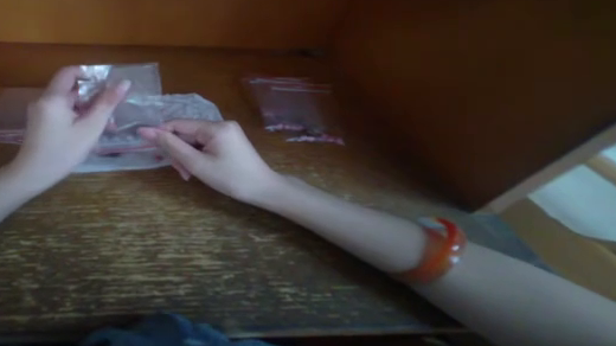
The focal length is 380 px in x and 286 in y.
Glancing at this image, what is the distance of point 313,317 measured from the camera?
0.310 metres

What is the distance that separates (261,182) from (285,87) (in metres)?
0.206

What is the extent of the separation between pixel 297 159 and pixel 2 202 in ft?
0.894

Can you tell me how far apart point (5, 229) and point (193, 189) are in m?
0.159

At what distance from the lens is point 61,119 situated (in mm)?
243

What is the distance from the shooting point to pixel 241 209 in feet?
1.143

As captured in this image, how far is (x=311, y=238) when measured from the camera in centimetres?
35.3

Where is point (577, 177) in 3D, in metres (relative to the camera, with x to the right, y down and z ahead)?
(0.271, -0.010, 0.560)

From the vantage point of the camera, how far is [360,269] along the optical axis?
0.347 m

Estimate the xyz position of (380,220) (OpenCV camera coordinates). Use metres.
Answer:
(0.045, 0.040, 0.324)

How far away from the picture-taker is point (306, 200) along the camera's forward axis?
0.319 metres

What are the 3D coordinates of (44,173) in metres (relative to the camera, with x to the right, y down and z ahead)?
(-0.185, 0.010, 0.246)

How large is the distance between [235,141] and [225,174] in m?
0.034

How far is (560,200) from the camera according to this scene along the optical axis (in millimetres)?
571

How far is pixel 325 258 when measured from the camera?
13.57 inches

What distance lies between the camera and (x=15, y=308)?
0.235 meters
